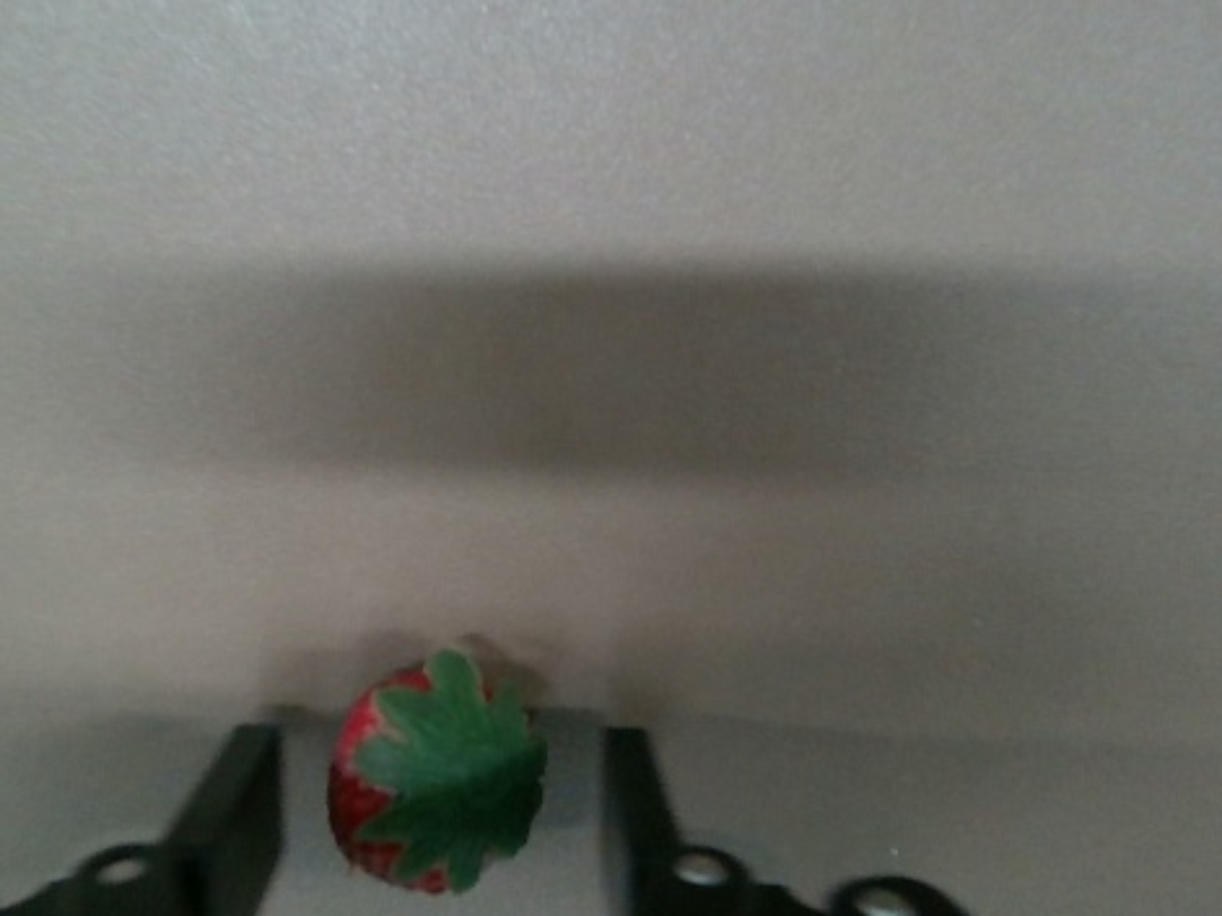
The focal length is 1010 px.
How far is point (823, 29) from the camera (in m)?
0.131
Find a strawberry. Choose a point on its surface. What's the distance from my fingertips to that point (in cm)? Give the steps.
Where the fingertips would meet: at (437, 780), depth: about 16.4 cm
Strawberry: at (437, 759), depth: about 13.7 cm
Forward = object depth - fingertip depth = 13.7 - 16.4 = -2.7 cm
Right of the fingertips: about 0.2 cm
Down from the fingertips: about -1.3 cm
Distance = sqrt(forward^2 + right^2 + down^2) = sqrt((-2.7)^2 + 0.2^2 + (-1.3)^2) = 3.0 cm
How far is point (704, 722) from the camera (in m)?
0.156
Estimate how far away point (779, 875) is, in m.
0.161
